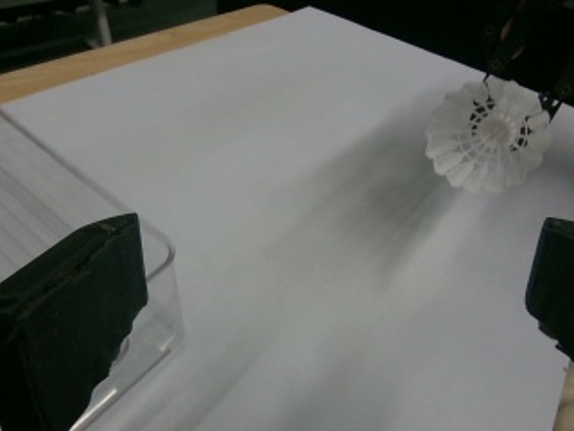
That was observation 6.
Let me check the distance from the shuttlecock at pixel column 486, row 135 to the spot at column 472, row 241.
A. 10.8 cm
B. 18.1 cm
A
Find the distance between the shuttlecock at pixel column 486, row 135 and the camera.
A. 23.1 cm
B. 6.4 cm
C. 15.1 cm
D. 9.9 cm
A
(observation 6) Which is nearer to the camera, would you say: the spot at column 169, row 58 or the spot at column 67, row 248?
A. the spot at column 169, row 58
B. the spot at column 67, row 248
B
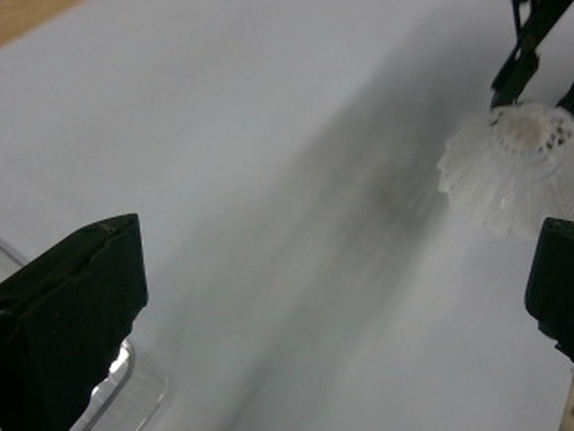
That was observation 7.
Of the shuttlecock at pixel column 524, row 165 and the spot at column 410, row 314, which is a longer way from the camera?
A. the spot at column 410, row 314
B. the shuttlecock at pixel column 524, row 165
A
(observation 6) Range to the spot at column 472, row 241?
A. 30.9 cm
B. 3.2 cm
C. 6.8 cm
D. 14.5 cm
A
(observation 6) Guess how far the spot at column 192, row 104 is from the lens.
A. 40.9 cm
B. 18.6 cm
A
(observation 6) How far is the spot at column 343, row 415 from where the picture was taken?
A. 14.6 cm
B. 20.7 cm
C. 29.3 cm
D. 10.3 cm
B
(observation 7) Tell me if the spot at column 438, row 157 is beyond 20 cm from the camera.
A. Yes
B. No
A
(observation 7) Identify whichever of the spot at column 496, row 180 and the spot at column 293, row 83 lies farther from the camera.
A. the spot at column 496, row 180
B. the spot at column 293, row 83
B
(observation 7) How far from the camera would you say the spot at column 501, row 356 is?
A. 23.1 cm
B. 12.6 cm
A
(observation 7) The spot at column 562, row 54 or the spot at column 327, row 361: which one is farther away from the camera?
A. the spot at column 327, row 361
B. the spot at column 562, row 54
B
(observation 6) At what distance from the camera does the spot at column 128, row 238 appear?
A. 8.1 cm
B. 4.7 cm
A
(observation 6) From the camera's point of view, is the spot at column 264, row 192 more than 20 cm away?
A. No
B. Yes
B
